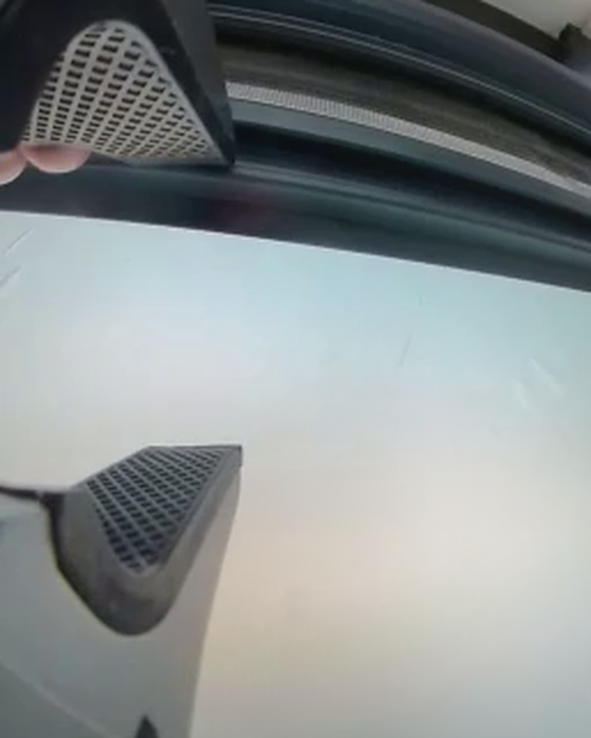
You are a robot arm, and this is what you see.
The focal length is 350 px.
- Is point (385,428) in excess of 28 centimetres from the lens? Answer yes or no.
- no
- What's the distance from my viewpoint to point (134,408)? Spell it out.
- fourteen centimetres
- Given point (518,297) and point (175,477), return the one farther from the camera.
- point (518,297)
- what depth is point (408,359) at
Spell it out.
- sixteen centimetres
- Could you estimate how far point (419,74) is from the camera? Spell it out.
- twelve centimetres
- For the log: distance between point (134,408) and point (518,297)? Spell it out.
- twenty-two centimetres
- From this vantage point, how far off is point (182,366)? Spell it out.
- fifteen centimetres
